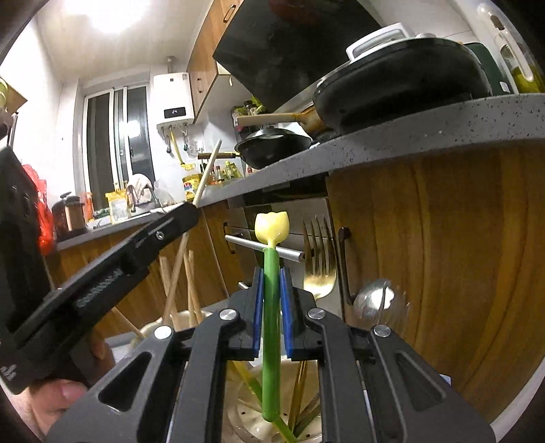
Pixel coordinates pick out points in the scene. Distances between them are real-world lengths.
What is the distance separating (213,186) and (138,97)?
4.607 feet

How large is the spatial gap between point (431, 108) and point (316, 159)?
195 millimetres

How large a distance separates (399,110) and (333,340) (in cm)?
24.6

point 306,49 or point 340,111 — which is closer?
point 340,111

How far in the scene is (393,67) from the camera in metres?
0.141

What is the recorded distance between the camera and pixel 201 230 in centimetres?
127.1

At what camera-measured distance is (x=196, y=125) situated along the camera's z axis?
1691 mm

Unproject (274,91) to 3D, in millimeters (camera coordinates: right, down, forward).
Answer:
(24, -753, 1028)

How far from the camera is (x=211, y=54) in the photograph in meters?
1.006

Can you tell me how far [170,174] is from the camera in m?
1.599

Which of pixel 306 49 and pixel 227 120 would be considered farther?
pixel 227 120

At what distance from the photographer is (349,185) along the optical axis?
30.7 centimetres

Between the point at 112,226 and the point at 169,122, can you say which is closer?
the point at 112,226

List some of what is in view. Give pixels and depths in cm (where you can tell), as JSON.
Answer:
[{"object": "gold fork", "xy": [318, 258]}, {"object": "chopstick holder", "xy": [184, 317]}, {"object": "steel spoon", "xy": [374, 301], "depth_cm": 9.9}]

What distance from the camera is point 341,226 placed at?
34.7cm

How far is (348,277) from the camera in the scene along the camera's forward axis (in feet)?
1.183

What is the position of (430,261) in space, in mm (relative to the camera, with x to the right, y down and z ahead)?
(210, 50, 212)

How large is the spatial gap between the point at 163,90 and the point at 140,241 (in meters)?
1.967
